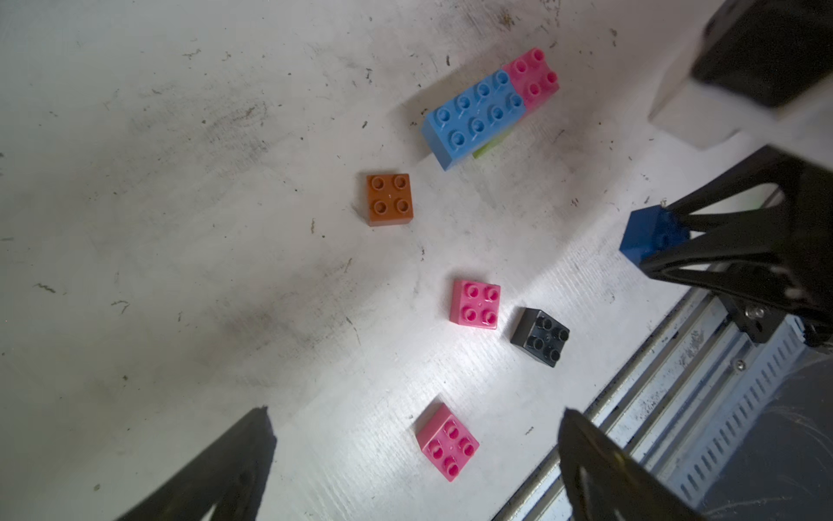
the long blue brick at 473,118 end-to-end length (meters) ... 0.06
the orange brick at 388,189 measured width (meters) ... 0.03
the long blue brick at 473,118 camera distance (meters) ... 0.18
